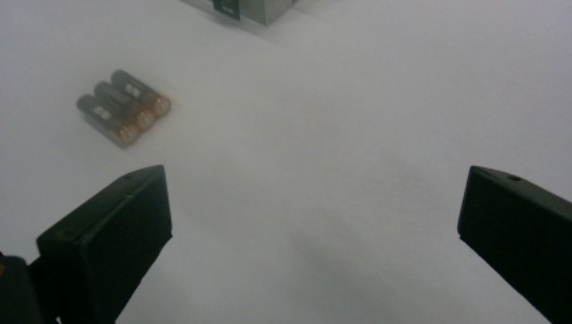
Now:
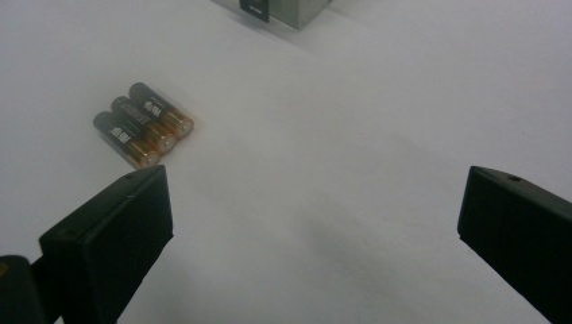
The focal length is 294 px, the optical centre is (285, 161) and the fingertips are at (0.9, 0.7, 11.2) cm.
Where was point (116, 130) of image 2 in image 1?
[98, 109]
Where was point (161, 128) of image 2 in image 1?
[140, 107]
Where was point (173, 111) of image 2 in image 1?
[151, 92]
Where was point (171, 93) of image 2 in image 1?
[150, 79]
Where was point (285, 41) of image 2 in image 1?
[255, 35]
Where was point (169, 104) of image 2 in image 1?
[148, 86]
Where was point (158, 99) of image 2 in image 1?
[138, 82]
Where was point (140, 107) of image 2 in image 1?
[122, 90]
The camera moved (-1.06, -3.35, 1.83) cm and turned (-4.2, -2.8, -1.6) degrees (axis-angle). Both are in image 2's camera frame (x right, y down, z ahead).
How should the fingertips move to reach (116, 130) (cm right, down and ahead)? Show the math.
Same point in image 1: (98, 109)
Lens distortion: small
With the camera's turn undone = (98, 109) rotated by (4.2, 2.8, 1.6) degrees = (117, 83)
Shift in y = 83 - 130 = -47 px
Pixels from centre = 83 - 161 = -78 px
Depth = (focal length * move down - pixels from centre * move ahead) / shift = (294 * (-3.35) - (-78) * 1.83) / (-47) = (-984.9 - (-142.74)) / (-47) = -842.16 / (-47) = 17.9 cm
Right of the camera = (x - centre x) * depth / focal length = (116 - 285) * 17.9 / 294 = -10.3 cm
Down from the camera = (y - centre y) * depth / focal length = (130 - 161) * 17.9 / 294 = -1.9 cm
From the fingertips = (right, down, depth) - fingertips = (-10.3, -1.9, 17.9) - (0.9, 0.7, 11.2) = (-11.2, -2.6, 6.7) cm
Is that point where the fingertips would close? no
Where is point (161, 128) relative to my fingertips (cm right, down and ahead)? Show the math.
Same point in image 1: (140, 107)
Lens distortion: small
With the camera's turn undone = (140, 107) rotated by (4.2, 2.8, 1.6) degrees = (157, 82)
Shift in y = 82 - 128 = -46 px
Pixels from centre = 82 - 161 = -79 px
Depth = (focal length * move down - pixels from centre * move ahead) / shift = (294 * (-3.35) - (-79) * 1.83) / (-46) = (-984.9 - (-144.57)) / (-46) = -840.33 / (-46) = 18.3 cm
Right of the camera = (x - centre x) * depth / focal length = (161 - 285) * 18.3 / 294 = -7.7 cm
Down from the camera = (y - centre y) * depth / focal length = (128 - 161) * 18.3 / 294 = -2.1 cm
From the fingertips = (right, down, depth) - fingertips = (-7.7, -2.1, 18.3) - (0.9, 0.7, 11.2) = (-8.6, -2.8, 7.1) cm
Is that point where the fingertips would close? no
